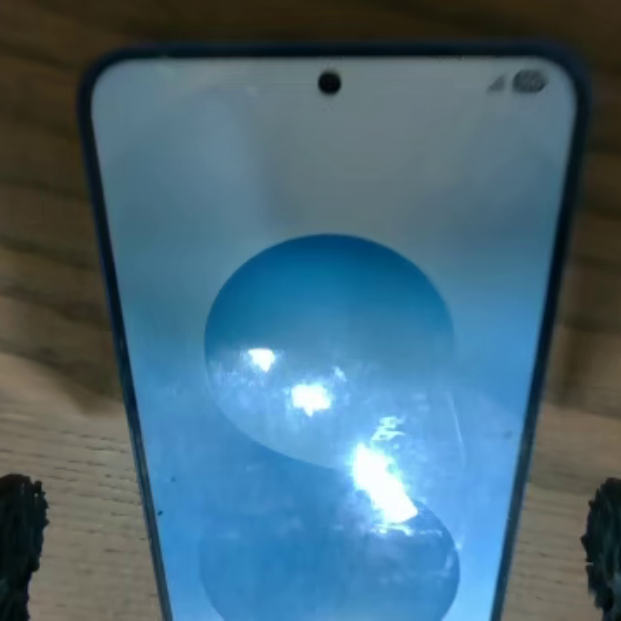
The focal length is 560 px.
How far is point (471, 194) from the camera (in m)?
0.09
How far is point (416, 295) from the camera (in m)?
0.09
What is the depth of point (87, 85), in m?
0.08
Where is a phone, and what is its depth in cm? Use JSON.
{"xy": [333, 181], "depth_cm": 8.5}
